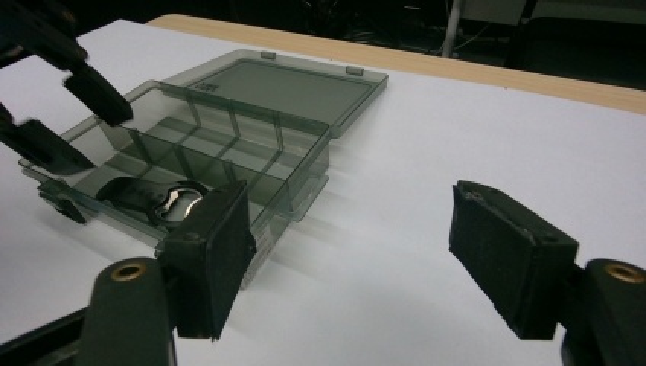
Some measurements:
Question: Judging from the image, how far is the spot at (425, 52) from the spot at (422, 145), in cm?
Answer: about 159 centimeters

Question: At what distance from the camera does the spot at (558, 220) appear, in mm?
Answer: about 229 millimeters

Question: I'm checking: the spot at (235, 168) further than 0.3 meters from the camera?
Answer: no

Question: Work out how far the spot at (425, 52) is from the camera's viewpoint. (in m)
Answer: about 1.69 meters

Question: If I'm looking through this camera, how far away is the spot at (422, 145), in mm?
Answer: about 290 millimeters

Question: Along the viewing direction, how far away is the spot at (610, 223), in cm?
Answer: about 22 centimeters

